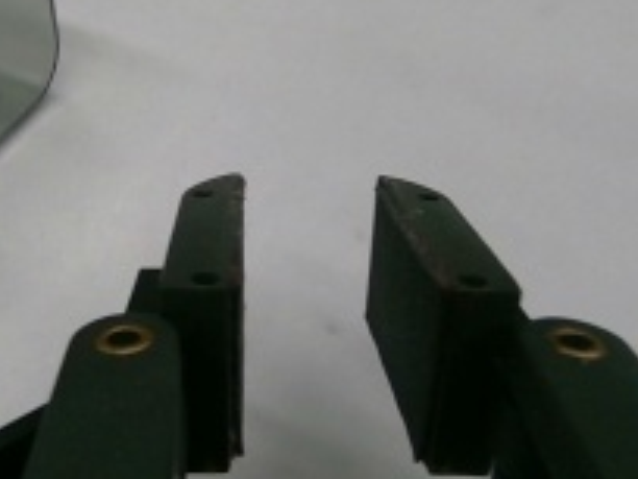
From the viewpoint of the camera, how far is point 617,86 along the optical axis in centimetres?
21.0

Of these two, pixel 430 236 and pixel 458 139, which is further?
pixel 458 139

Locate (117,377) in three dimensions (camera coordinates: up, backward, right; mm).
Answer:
(-13, -62, -19)

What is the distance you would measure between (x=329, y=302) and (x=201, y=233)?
0.066 metres

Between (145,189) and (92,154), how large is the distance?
0.018 meters

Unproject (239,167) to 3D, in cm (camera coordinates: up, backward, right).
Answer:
(1.8, -16.7, -2.0)

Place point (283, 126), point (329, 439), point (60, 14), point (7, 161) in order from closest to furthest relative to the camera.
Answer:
point (329, 439)
point (7, 161)
point (283, 126)
point (60, 14)

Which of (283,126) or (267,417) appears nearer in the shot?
(267,417)

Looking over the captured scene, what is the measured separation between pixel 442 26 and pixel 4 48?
0.135 m

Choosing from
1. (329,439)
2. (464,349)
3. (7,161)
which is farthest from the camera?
(7,161)

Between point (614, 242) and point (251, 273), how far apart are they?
0.282ft

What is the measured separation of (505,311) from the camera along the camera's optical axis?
2.91 inches

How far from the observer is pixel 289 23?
8.34 inches

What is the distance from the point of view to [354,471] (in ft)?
0.399

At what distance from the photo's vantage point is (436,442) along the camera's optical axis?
0.252 feet

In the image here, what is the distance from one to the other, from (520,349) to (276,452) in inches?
2.49

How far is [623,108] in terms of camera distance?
20.3 centimetres

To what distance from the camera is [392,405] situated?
0.430 ft

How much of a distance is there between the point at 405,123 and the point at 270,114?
3.7 cm

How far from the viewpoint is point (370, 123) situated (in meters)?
0.184

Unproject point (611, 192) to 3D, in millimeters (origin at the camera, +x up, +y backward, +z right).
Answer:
(12, -179, 73)

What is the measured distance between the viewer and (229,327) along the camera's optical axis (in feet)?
0.238

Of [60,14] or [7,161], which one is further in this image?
[60,14]
